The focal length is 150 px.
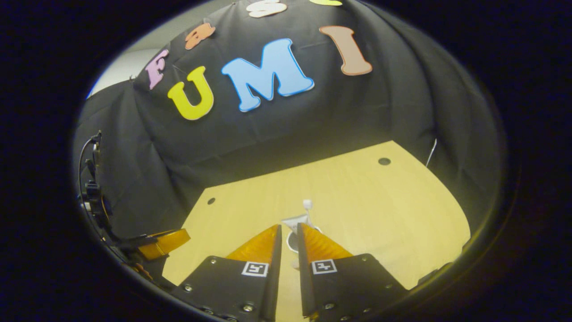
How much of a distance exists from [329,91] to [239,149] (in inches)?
21.36

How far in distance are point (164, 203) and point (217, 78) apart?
1.104 meters

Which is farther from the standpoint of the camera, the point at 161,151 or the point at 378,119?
the point at 161,151

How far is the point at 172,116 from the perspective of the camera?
2.186 feet

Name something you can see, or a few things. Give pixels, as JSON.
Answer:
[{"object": "cup", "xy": [291, 241]}]

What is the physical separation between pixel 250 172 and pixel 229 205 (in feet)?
0.852

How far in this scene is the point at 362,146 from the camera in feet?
2.084

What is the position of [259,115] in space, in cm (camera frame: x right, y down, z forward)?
(-9.8, -29.9, 60.0)

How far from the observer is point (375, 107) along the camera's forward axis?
489 mm

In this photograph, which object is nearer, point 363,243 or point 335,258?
point 335,258

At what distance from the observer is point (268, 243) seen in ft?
0.354

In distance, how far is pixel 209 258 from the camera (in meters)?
0.071

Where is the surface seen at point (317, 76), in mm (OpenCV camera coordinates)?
(136, -426, 430)

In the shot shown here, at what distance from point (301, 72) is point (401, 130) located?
0.559 m

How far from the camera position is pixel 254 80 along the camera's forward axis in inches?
18.82

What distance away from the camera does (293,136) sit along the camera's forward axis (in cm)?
64.6

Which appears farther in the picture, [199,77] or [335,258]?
[199,77]

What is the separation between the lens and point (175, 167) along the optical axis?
0.853 meters
